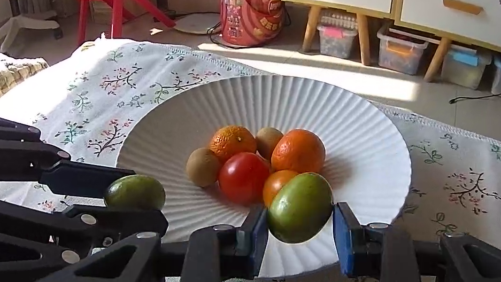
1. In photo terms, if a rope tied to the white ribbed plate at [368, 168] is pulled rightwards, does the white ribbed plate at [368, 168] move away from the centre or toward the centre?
away from the centre
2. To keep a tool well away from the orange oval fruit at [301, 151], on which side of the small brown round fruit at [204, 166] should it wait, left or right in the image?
left
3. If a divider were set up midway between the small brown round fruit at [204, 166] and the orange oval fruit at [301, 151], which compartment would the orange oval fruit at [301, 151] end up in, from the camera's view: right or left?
right
